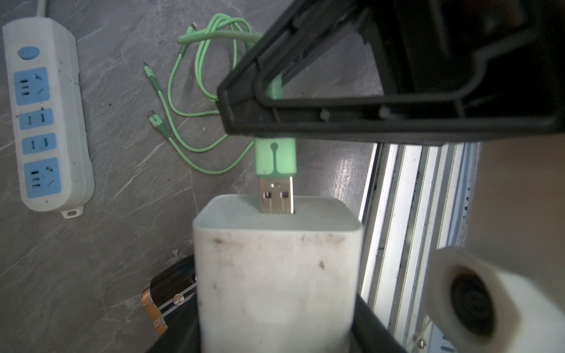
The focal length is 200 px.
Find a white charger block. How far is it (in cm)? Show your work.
Pixel: (277, 265)
Edge pixels: (196, 274), (357, 274)
Size in pixels = 357 - 196 = 161 px
Physical size ≈ 5.0 cm
Depth = focal length × physical size / size in pixels = 200 × 5.0 / 161 = 6.2 cm
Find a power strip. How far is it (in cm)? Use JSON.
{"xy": [56, 174], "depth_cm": 19.8}
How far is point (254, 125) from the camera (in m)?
0.06
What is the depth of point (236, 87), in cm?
6.1
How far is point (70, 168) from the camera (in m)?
0.20
